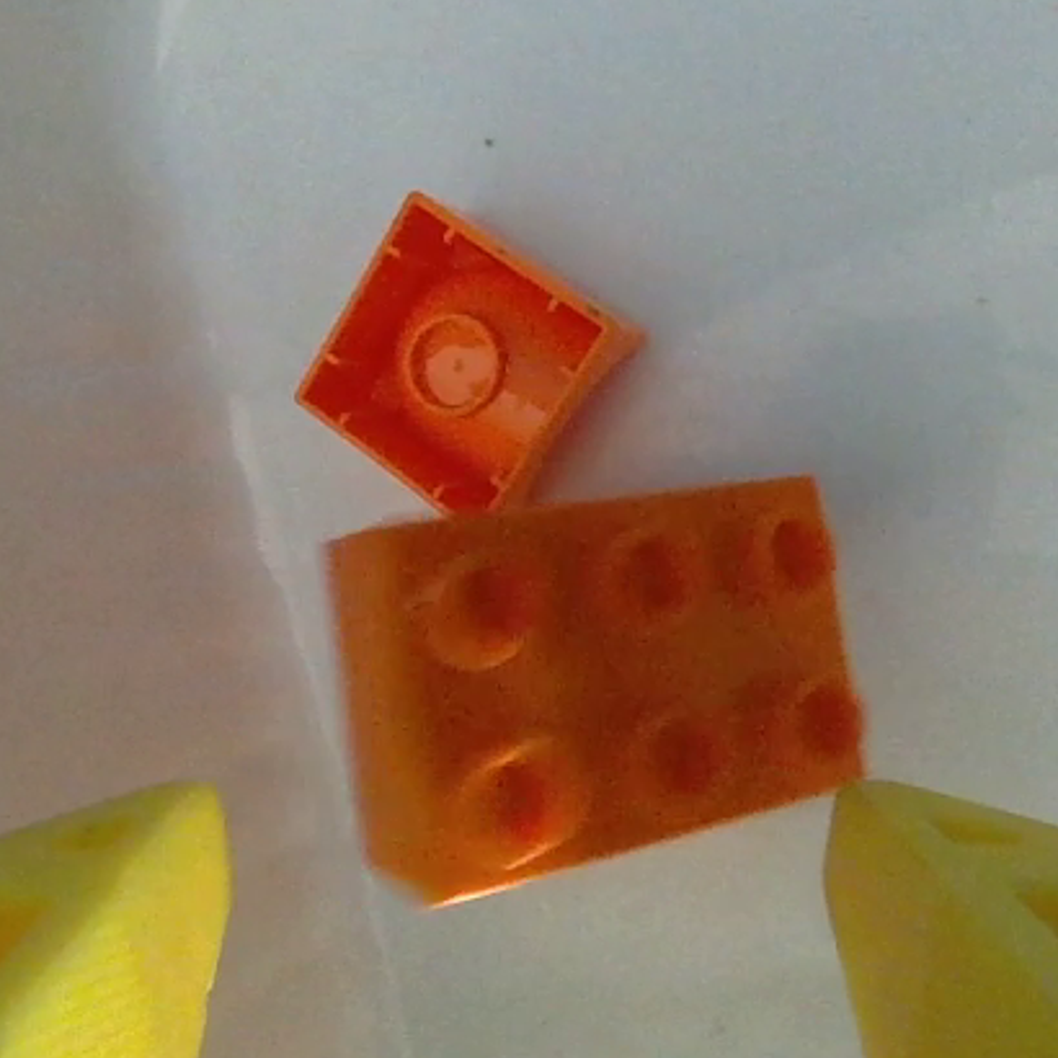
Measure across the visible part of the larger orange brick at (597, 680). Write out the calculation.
Real span ≈ 3.6 cm
Endpoints: (572, 504), (622, 851)
Span in pixels = √((622 − 572)² + (851 − 504)²) = 351 px
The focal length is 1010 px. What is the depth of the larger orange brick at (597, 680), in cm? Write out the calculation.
Distance = focal length × real span ÷ span in pixels = 1010 × 3.6 ÷ 351 = 10.4 cm
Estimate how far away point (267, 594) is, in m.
0.153
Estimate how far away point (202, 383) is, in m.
0.153
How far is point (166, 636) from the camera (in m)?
0.140
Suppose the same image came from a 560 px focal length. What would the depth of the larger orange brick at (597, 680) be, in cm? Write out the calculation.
Distance = focal length × real span ÷ span in pixels = 560 × 3.6 ÷ 351 = 5.7 cm
